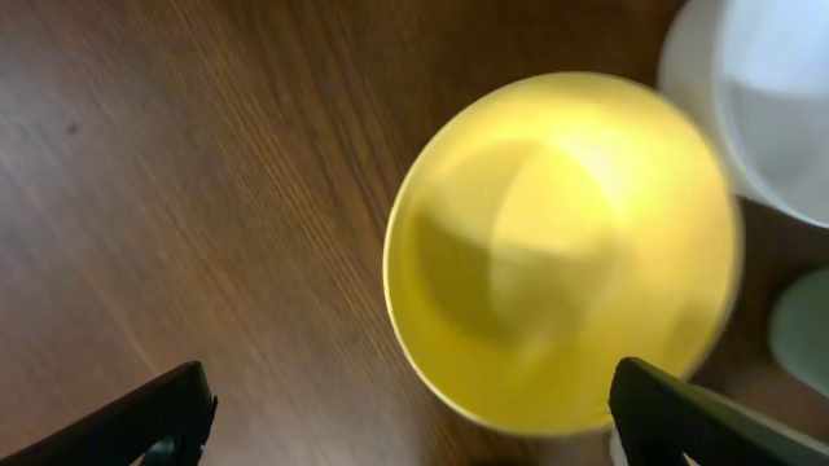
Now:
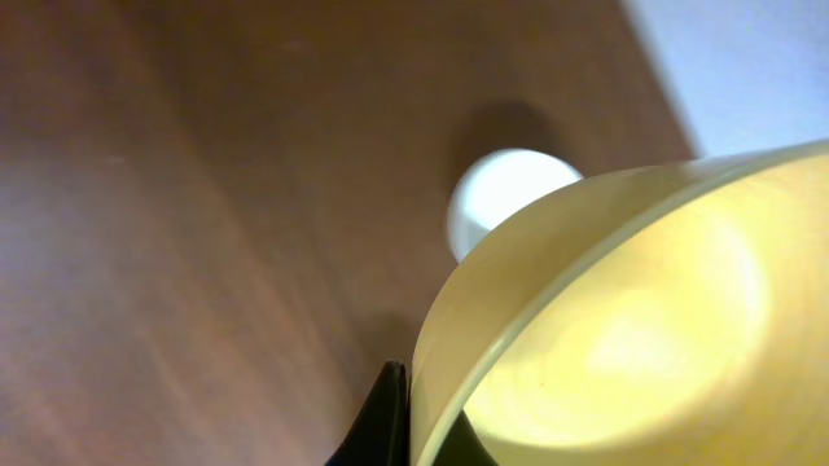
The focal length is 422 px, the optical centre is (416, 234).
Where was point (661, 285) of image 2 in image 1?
moved
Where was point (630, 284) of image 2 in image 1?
moved
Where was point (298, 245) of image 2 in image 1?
[363, 103]
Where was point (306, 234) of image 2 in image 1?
[379, 83]
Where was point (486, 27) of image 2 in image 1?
out of view
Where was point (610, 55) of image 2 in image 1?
out of view
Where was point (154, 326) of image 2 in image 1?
[106, 246]
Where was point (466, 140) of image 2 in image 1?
out of view
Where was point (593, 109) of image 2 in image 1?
out of view
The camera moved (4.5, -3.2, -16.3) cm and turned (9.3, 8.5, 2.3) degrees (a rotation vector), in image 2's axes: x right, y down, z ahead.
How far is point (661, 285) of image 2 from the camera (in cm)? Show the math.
In image 1: it moved, so can't triangulate
Depth by eye ≈ 11.4 cm
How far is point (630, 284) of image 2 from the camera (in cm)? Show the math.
In image 1: it moved, so can't triangulate
Depth by eye ≈ 11.3 cm
